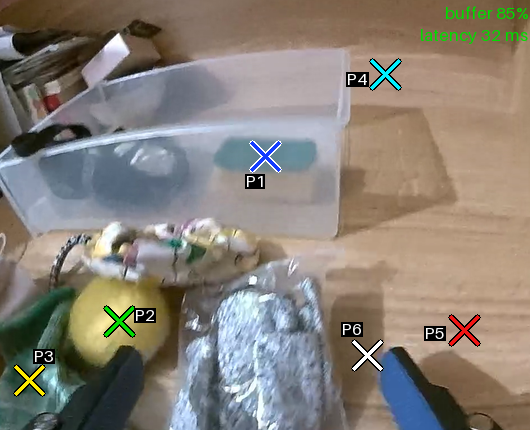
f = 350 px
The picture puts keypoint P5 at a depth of one hundred thirty-one millimetres.
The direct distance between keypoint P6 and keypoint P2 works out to one hundred three millimetres.
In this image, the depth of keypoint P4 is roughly three hundred sixty-three millimetres.
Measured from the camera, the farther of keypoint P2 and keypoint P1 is keypoint P1.
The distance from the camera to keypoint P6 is one hundred thirty-two millimetres.
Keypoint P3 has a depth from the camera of one hundred twelve millimetres.
